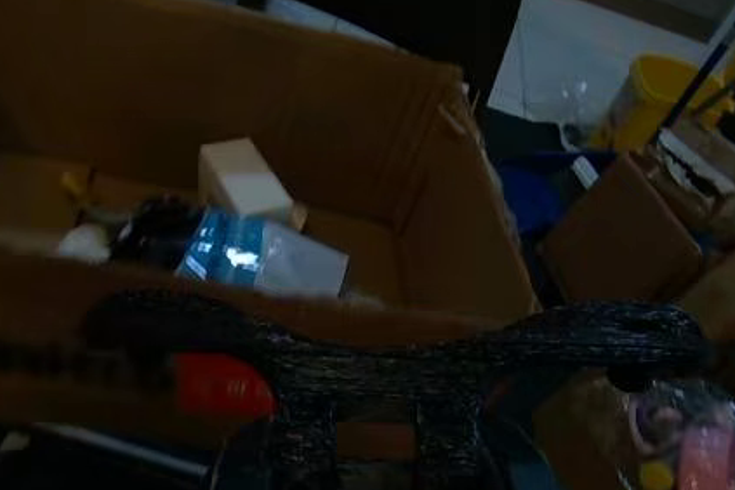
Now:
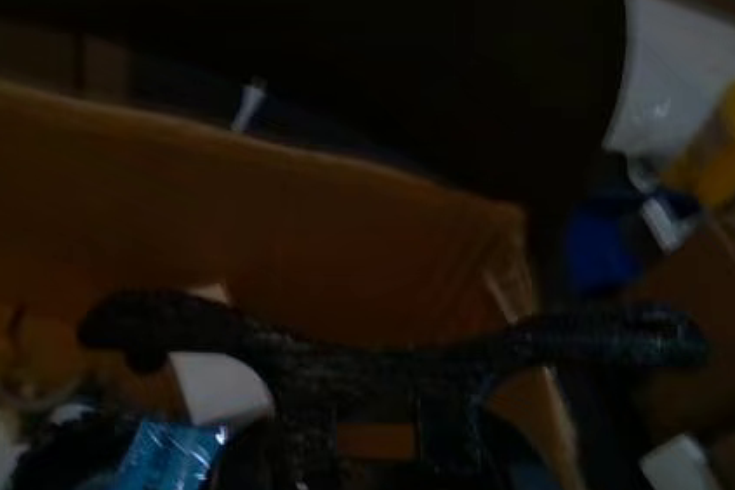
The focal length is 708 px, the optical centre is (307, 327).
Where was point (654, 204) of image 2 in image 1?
[582, 159]
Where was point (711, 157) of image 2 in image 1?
[625, 115]
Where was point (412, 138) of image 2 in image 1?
[412, 32]
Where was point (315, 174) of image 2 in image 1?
[354, 50]
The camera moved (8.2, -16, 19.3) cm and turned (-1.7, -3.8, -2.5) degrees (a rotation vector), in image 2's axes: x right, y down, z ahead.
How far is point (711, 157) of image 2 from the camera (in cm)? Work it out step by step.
Match in image 1: (625, 115)
Lens distortion: small
With the camera's turn undone = (625, 115) rotated by (1.7, 3.8, 2.5) degrees = (697, 100)
Parallax in y = 100 - 157 = -57 px
Pixels from centre = 100 - 327 = -227 px
Depth = (focal length * move down - pixels from centre * move ahead) / parallax = (708 * (-16) - (-227) * 19.3) / (-57) = (-11328 - (-4381.1)) / (-57) = -6946.9 / (-57) = 121.9 cm
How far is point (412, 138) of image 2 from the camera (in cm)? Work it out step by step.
Match in image 1: (412, 32)
Lens distortion: small
With the camera's turn undone = (412, 32) rotated by (1.7, 3.8, 2.5) degrees = (476, 9)
Parallax in y = 9 - 138 = -129 px
Pixels from centre = 9 - 327 = -318 px
Depth = (focal length * move down - pixels from centre * move ahead) / parallax = (708 * (-16) - (-318) * 19.3) / (-129) = (-11328 - (-6137.4)) / (-129) = -5190.6 / (-129) = 40.2 cm
